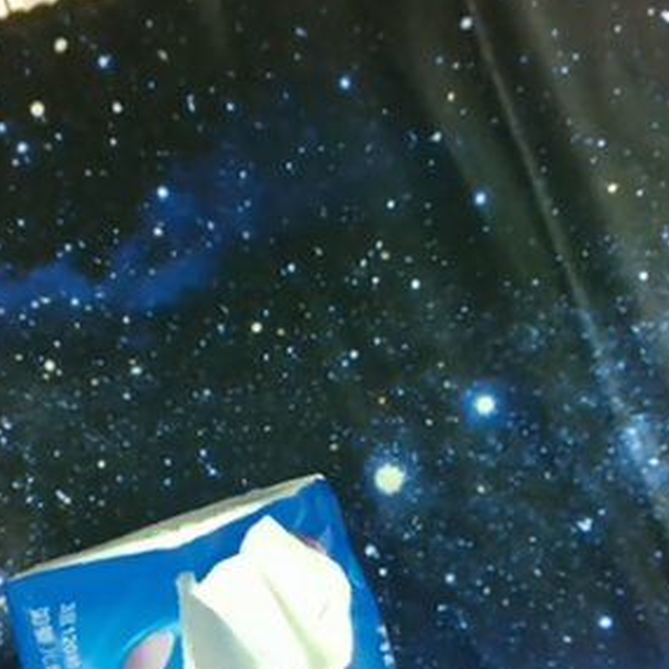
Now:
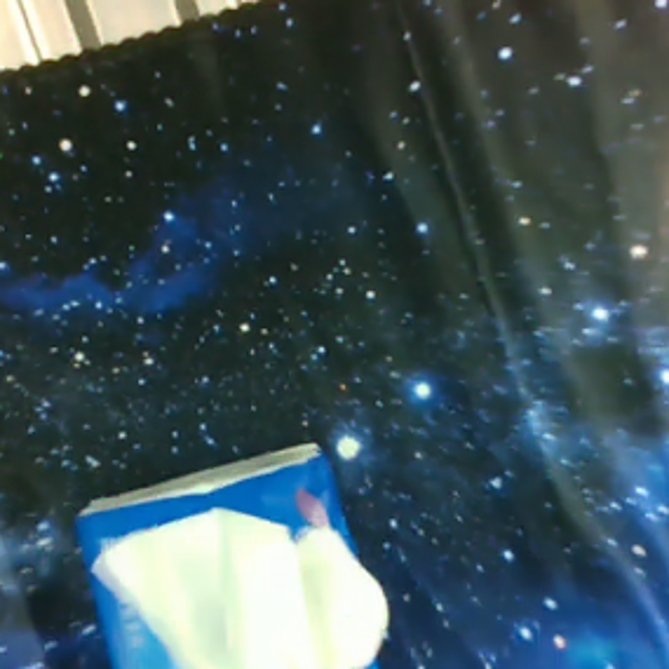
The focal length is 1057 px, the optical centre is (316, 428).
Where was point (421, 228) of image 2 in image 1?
[479, 199]
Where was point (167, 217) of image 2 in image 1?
[160, 193]
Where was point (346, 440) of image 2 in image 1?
[387, 469]
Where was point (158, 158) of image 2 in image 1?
[149, 122]
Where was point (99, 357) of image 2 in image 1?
[74, 366]
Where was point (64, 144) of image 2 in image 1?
[35, 108]
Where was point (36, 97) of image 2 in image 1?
[3, 54]
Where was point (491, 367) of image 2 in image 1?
[575, 372]
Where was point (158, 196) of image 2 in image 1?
[149, 167]
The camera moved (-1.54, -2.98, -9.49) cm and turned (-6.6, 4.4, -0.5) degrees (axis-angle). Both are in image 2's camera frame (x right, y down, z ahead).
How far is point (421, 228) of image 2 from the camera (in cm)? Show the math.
In image 1: (479, 199)
Lens distortion: small
With the camera's turn undone = (479, 199) rotated by (6.6, -4.4, 0.5) degrees = (403, 71)
Shift in y = 71 - 228 = -157 px
Pixels from centre = 71 - 428 = -357 px
Depth = (focal length * move down - pixels from centre * move ahead) / shift = (1057 * (-2.98) - (-357) * (-9.49)) / (-157) = (-3149.86 - 3387.93) / (-157) = -6537.79 / (-157) = 41.6 cm
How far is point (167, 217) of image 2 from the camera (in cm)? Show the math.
In image 1: (160, 193)
Lens distortion: small
With the camera's turn undone = (160, 193) rotated by (6.6, -4.4, 0.5) degrees = (72, 55)
Shift in y = 55 - 217 = -162 px
Pixels from centre = 55 - 428 = -373 px
Depth = (focal length * move down - pixels from centre * move ahead) / shift = (1057 * (-2.98) - (-373) * (-9.49)) / (-162) = (-3149.86 - 3539.77) / (-162) = -6689.63 / (-162) = 41.3 cm
